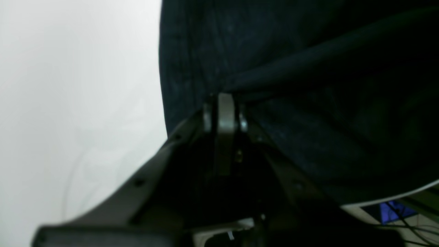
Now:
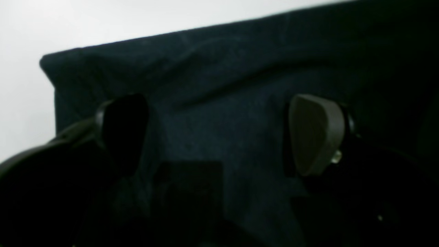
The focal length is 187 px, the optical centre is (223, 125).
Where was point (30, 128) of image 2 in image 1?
[132, 19]
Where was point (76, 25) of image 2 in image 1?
out of view
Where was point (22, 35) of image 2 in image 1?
out of view
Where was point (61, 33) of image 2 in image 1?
out of view
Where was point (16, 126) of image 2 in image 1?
[123, 16]
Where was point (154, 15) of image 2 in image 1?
out of view
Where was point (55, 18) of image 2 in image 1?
out of view
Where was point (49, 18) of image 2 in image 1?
out of view
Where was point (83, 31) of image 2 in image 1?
out of view
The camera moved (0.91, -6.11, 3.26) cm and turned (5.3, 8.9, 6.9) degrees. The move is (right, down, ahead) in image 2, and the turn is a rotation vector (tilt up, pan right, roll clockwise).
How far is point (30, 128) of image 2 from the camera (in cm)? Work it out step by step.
Match in image 1: (132, 19)
Lens distortion: small
Corrected for the turn = (132, 19) rotated by (-5.3, -8.9, -6.9) degrees = (86, 46)
Disparity in y = 46 − 128 = -82 px
Pixels from centre = 46 − 125 = -79 px
Depth = (focal length × move down − pixels from centre × move ahead) / disparity = (187 × (-6.11) − (-79) × 3.26) / (-82) = (-1142.57 − (-257.54)) / (-82) = -885.03 / (-82) = 10.8 cm
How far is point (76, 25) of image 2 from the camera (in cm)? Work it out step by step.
Match in image 1: out of view, so can't triangulate
Depth by eye ≈ 10.8 cm
